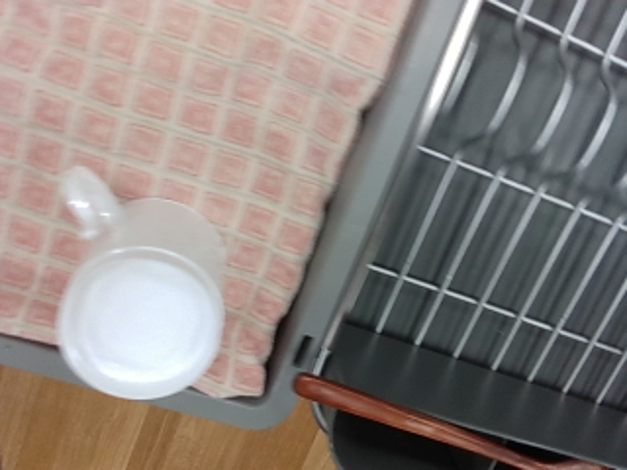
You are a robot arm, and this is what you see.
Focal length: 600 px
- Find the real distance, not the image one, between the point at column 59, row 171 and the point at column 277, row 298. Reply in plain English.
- The estimated distance from the point at column 277, row 298 to the point at column 59, row 171 is 13.0 cm.
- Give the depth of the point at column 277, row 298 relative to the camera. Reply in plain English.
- The point at column 277, row 298 appears at a camera distance of 33.3 cm.
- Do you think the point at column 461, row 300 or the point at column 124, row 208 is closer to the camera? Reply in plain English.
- Comparing the point at column 461, row 300 and the point at column 124, row 208, the smaller distance from the camera belongs to the point at column 124, row 208.
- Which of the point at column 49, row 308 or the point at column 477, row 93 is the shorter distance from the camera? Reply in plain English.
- Weighing the point at column 49, row 308 against the point at column 477, row 93 for camera distance, the nearer is the point at column 49, row 308.
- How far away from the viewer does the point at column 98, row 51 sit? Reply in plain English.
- From where the picture was taken, the point at column 98, row 51 is about 29.2 cm away.
